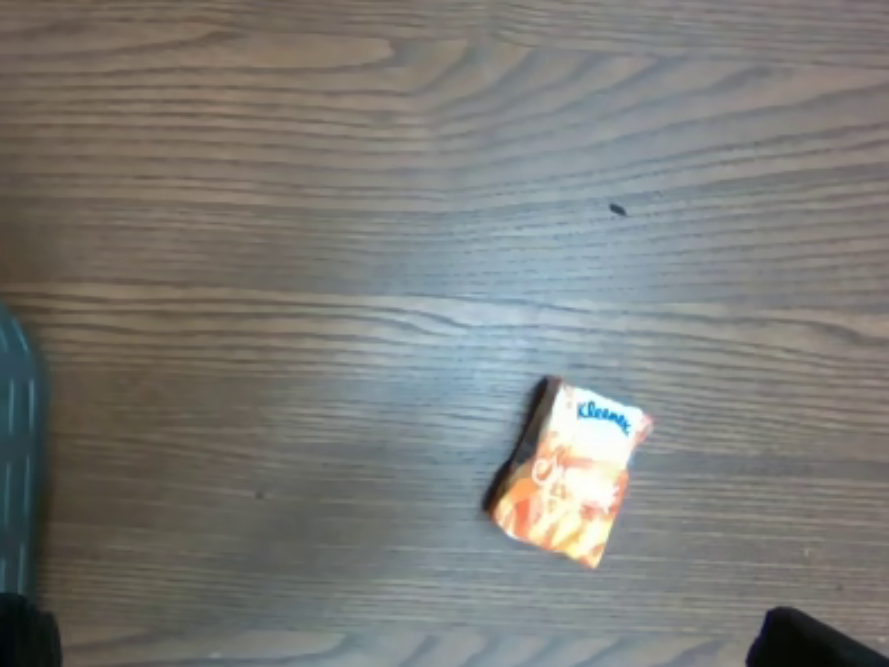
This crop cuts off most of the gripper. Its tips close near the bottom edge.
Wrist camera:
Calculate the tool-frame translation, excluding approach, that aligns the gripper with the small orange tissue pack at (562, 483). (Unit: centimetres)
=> Right 7.3 centimetres, down 11.1 centimetres.
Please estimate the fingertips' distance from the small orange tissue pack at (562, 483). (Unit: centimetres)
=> 24.0 centimetres.
